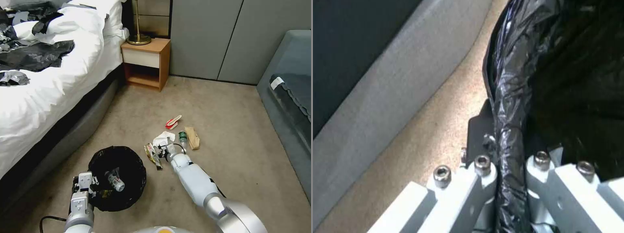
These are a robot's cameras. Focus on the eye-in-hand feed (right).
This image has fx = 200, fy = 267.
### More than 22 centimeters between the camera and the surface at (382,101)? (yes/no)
Yes

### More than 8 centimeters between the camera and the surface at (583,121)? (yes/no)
Yes

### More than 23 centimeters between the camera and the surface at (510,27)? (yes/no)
No

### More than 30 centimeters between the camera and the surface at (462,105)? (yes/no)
Yes

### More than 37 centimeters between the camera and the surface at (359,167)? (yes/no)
Yes

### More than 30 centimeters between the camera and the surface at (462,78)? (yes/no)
Yes

